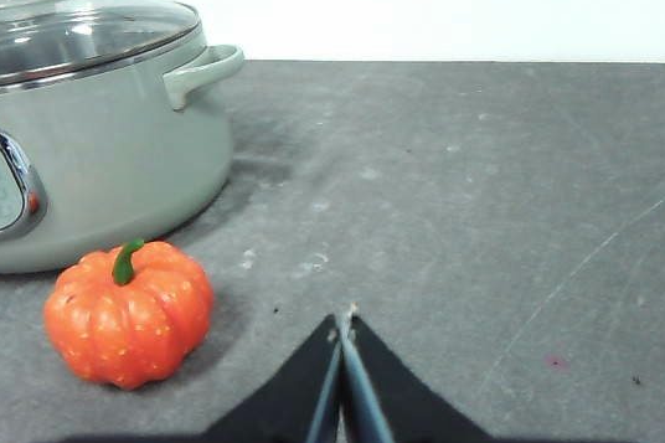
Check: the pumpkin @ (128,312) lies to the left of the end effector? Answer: yes
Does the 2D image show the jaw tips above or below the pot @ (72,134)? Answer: below
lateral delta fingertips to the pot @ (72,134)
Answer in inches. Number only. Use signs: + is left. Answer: 6.2
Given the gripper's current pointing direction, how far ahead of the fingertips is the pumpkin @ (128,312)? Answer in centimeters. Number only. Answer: 12.2
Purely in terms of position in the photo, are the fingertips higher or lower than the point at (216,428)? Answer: higher
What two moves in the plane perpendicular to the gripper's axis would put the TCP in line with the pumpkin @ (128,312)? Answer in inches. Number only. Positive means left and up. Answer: [4.1, -2.7]
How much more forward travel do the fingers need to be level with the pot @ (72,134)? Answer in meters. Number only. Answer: 0.212
